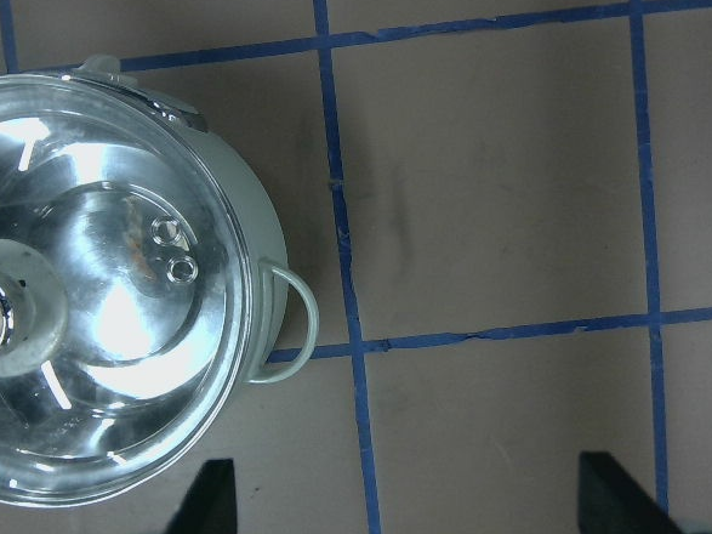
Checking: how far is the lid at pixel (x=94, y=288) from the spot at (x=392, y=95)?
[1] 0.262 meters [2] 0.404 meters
[1] 0.262 meters
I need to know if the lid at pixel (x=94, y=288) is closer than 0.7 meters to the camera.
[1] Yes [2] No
[1] Yes
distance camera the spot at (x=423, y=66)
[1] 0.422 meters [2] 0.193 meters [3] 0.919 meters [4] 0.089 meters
[1] 0.422 meters
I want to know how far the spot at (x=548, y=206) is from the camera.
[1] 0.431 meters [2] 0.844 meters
[1] 0.431 meters
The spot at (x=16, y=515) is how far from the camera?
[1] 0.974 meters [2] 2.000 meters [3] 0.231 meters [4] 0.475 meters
[4] 0.475 meters
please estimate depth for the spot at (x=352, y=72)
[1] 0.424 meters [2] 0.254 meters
[1] 0.424 meters
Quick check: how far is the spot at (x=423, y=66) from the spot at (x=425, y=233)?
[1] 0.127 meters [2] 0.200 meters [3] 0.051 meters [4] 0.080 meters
[1] 0.127 meters
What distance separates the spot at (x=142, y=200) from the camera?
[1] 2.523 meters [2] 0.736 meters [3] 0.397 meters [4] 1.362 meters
[3] 0.397 meters
